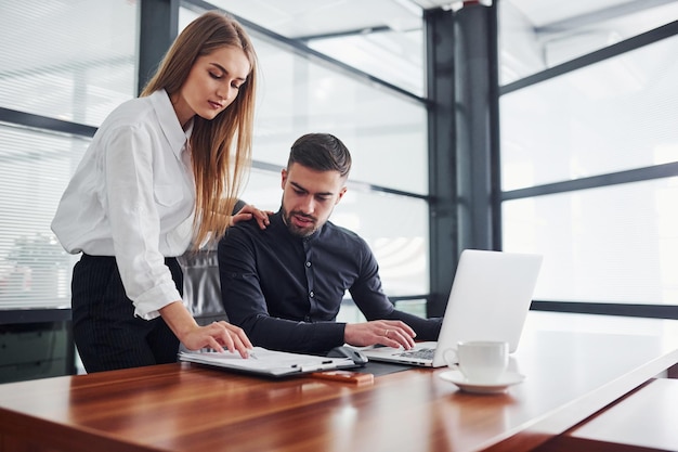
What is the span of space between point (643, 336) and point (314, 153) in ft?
4.10

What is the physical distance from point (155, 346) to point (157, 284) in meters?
0.33

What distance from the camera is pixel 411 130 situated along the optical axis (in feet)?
15.0

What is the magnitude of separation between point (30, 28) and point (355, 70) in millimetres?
2194

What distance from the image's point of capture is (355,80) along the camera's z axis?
408cm

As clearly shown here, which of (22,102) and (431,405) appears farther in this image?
(22,102)

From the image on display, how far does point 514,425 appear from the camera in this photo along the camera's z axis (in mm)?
782

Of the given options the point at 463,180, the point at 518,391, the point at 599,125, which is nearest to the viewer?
the point at 518,391

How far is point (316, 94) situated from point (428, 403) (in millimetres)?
3036

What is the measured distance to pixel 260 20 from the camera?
11.2 ft

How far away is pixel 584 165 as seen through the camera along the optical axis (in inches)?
151

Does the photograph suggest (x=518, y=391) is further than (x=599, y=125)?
No

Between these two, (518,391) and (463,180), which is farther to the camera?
(463,180)

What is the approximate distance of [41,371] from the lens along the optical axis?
2.30m

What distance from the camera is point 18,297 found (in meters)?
2.22

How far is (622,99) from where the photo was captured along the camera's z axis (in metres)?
3.65

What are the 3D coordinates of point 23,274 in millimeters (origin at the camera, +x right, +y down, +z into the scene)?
(-1176, 182, 2236)

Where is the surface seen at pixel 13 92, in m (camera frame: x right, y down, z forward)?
(-1.21, -0.49, 2.23)

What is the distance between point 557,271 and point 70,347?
301 cm

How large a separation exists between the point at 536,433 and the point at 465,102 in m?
3.93

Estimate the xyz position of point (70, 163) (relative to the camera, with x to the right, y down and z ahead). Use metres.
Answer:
(-1.07, -0.25, 2.39)

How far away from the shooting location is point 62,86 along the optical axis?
238 centimetres

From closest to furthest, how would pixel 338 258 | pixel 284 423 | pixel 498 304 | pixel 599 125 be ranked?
pixel 284 423, pixel 498 304, pixel 338 258, pixel 599 125
